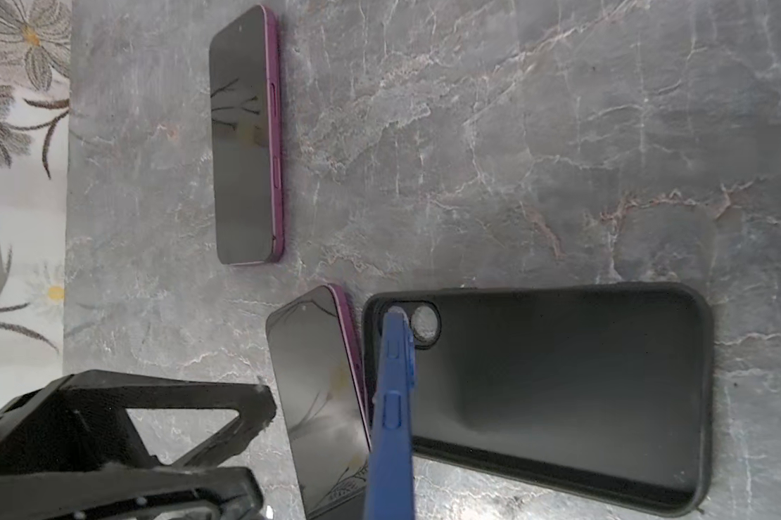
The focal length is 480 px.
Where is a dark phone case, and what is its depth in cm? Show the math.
Pixel: (564, 380)
Opposite edges: (537, 290), (537, 483)
Size in the image = 483 - 290 = 193 px
Real size ~ 7.4 cm
Depth = focal length * real size / size in the image = 480 * 7.4 / 193 = 18.4 cm
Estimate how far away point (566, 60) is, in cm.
18.3
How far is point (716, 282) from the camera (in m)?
0.15
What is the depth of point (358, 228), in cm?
26.0
